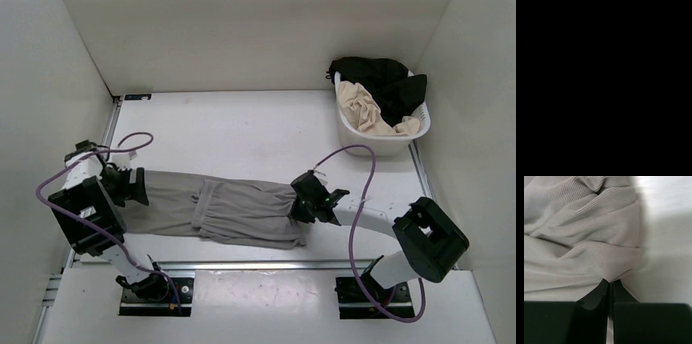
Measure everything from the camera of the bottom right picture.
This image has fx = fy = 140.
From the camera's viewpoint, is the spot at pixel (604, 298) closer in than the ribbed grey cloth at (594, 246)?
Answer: Yes
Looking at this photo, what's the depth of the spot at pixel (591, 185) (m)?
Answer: 0.111 m
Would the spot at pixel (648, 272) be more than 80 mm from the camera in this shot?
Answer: Yes
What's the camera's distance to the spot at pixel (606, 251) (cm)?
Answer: 12.1 cm
